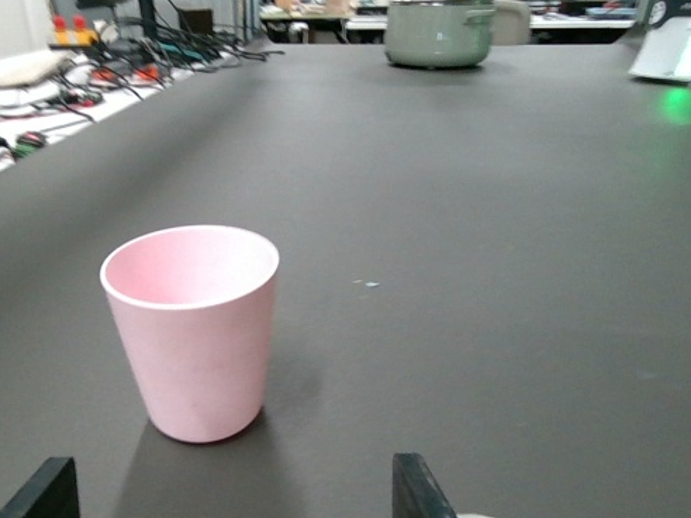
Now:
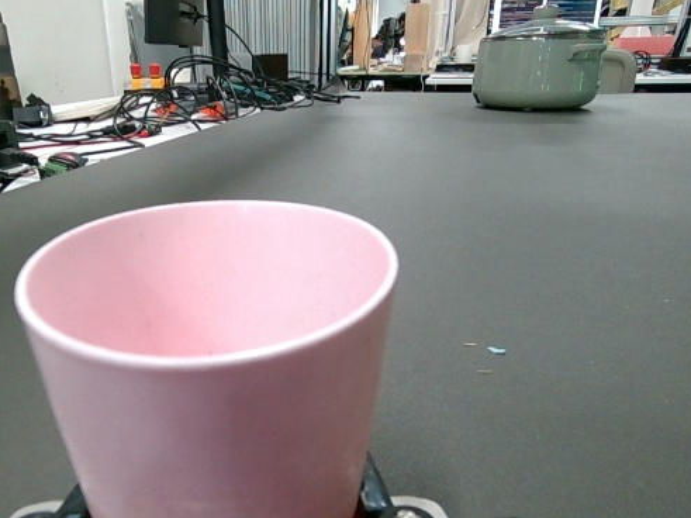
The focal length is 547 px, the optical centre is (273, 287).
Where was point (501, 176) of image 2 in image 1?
[397, 145]
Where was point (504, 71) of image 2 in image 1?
[410, 33]
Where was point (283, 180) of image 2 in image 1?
[224, 155]
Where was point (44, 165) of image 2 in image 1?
[14, 147]
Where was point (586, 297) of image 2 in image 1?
[432, 246]
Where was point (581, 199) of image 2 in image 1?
[451, 166]
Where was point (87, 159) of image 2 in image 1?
[48, 137]
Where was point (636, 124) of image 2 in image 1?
[516, 85]
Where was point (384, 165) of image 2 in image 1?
[306, 137]
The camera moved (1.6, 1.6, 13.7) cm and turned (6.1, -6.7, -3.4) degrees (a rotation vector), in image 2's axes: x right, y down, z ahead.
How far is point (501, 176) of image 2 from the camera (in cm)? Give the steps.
In image 1: (397, 145)
Lens distortion: small
Corrected for the turn = (397, 145) rotated by (-6.1, 6.7, 3.4) degrees = (470, 211)
Disparity in y = 211 - 176 = 35 px
Pixels from centre = 211 - 287 = -76 px
Depth = (focal length * move down - pixels from centre * move ahead) / disparity = (547 * 1.6 - (-76) * 13.7) / 35 = (875.2 - (-1041.2)) / 35 = 1916.4 / 35 = 54.8 cm
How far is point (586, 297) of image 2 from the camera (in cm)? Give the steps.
In image 1: (432, 246)
Lens distortion: small
Corrected for the turn = (432, 246) rotated by (-6.1, 6.7, 3.4) degrees = (504, 316)
Disparity in x = 504 - 586 = -82 px
Pixels from centre = 504 - 273 = 231 px
Depth = (focal length * move right - pixels from centre * move ahead) / disparity = (547 * 1.6 - 231 * 13.7) / (-82) = (875.2 - 3164.7) / (-82) = -2289.5 / (-82) = 27.9 cm
